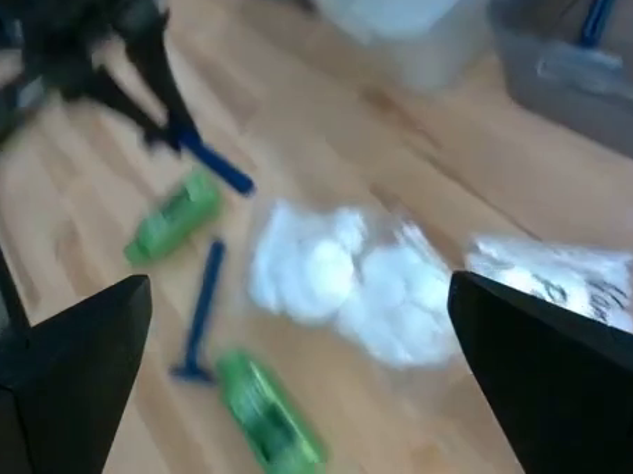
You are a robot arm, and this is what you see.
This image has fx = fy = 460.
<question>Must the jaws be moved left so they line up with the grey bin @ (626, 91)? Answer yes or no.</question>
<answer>No.</answer>
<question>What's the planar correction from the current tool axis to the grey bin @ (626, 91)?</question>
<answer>0.16 meters right and 0.04 meters up.</answer>
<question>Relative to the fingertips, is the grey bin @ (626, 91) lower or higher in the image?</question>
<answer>Higher.</answer>
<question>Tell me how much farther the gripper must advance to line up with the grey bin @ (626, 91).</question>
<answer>~0.13 meters.</answer>
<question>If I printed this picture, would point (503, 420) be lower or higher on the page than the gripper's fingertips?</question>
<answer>Lower.</answer>
